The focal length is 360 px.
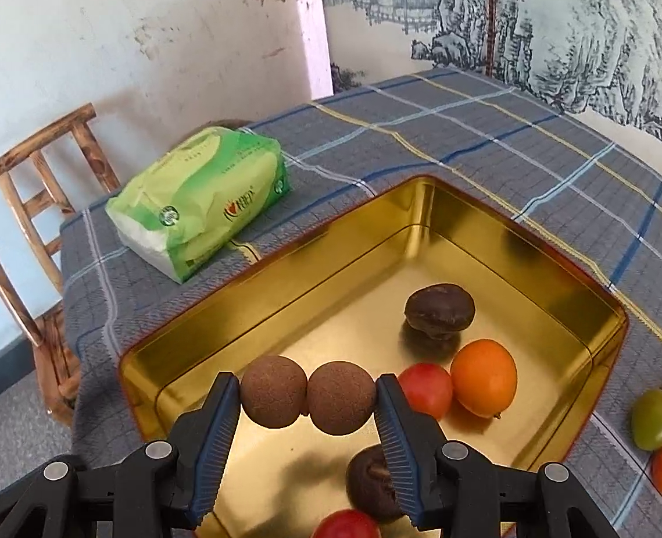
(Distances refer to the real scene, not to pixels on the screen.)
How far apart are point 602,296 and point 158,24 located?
3.219ft

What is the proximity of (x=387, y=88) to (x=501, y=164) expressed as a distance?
25.4 cm

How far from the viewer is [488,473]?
0.218 ft

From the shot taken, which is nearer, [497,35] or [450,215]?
[450,215]

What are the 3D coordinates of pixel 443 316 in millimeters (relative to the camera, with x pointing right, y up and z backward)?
(62, -26, -190)

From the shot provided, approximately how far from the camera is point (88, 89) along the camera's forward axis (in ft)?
2.10

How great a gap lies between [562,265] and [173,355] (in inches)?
9.34

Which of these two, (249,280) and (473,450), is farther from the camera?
(249,280)

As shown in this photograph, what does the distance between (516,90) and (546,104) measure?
0.07 m

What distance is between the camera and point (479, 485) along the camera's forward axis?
0.206 ft

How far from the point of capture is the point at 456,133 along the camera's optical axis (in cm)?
39.8

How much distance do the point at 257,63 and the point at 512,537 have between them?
1099mm

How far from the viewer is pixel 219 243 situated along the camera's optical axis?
261 mm

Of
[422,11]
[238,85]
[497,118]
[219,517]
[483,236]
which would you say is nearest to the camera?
[219,517]

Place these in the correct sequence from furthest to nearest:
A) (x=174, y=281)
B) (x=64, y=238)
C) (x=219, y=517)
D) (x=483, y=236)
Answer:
(x=64, y=238), (x=174, y=281), (x=483, y=236), (x=219, y=517)

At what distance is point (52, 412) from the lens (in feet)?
1.61

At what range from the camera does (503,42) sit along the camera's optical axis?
557 millimetres

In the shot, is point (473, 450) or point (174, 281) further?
point (174, 281)

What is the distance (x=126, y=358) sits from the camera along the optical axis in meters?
0.16

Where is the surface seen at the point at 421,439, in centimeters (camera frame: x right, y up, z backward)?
(2.4, -4.3, -8.3)

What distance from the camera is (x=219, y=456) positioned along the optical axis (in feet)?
0.27

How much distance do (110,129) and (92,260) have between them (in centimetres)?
66.6

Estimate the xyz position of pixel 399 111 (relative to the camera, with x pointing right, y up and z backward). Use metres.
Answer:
(0.094, 0.212, -0.446)
